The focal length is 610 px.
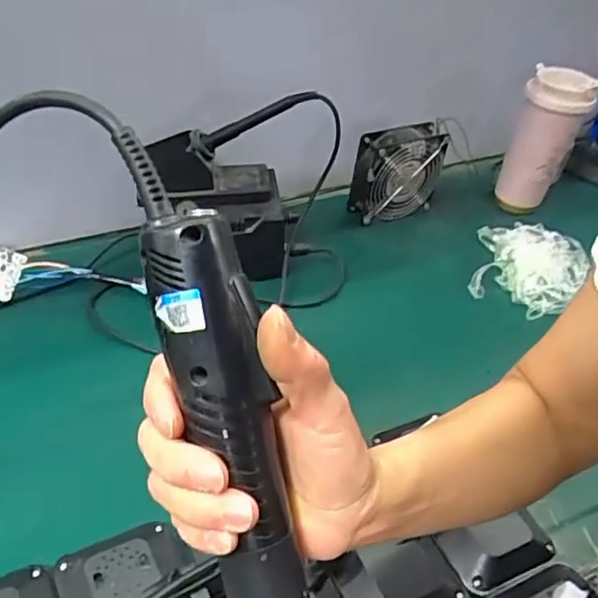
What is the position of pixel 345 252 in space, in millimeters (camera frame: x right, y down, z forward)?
(57, -59, 773)

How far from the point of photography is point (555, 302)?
760 millimetres

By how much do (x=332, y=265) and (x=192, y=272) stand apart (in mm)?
533

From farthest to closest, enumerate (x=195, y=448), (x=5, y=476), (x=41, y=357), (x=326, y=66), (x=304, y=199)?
(x=304, y=199)
(x=326, y=66)
(x=41, y=357)
(x=5, y=476)
(x=195, y=448)

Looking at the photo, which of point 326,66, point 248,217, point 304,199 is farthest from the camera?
point 304,199

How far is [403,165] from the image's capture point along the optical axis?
811 millimetres

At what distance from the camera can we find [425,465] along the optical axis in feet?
0.98

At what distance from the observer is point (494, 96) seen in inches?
37.42

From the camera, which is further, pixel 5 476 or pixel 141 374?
pixel 141 374

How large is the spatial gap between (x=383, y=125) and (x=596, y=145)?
1.295ft

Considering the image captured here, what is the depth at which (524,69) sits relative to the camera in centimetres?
94.3

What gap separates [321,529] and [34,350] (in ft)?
1.41

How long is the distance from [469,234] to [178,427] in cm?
70.6

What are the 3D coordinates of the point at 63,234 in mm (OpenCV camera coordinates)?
(-301, -83, 760)

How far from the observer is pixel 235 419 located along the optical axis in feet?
0.77

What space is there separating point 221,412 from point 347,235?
0.60 m

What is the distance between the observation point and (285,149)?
0.74 metres

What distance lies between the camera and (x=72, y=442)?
0.55 metres

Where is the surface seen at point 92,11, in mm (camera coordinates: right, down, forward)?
(-164, -227, 479)

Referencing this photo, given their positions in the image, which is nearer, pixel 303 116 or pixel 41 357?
pixel 41 357

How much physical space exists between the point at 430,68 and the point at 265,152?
30.5 centimetres

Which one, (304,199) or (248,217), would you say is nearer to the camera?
(248,217)

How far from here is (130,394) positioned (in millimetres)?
585
